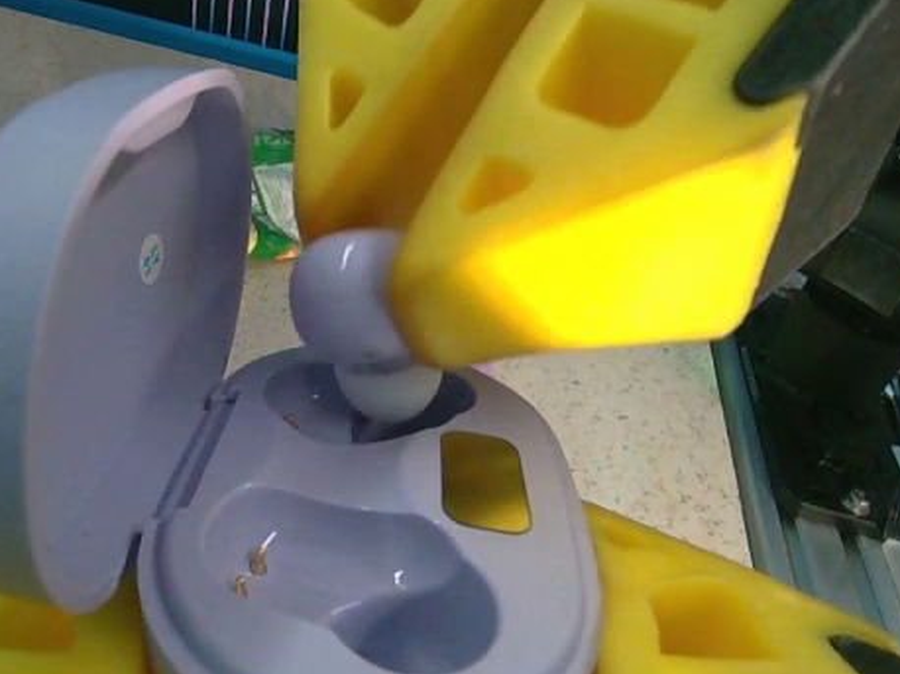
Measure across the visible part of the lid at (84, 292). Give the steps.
Physical span ~ 4.1 cm
Endpoints: (6, 592), (143, 71)
Span in the image = sqrt((143 - 6)**2 + (592 - 71)**2) = 539 px
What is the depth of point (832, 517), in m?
0.373
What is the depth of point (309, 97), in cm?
8.2
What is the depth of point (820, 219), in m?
0.077
